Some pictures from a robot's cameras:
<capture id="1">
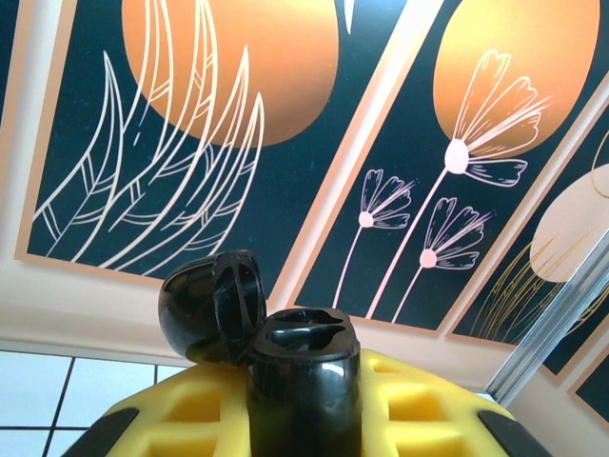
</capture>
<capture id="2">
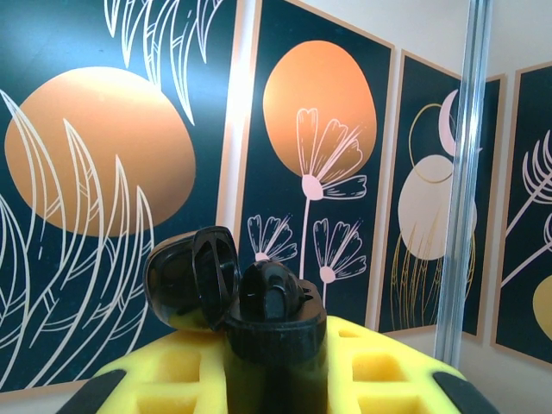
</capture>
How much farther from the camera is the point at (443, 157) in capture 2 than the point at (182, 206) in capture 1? 36.3 centimetres.
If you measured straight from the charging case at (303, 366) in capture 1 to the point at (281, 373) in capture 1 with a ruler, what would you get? 0.4 centimetres.
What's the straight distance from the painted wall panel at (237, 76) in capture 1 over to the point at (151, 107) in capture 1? 9.9 centimetres.
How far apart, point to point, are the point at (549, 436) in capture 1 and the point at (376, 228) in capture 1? 60.3 centimetres.
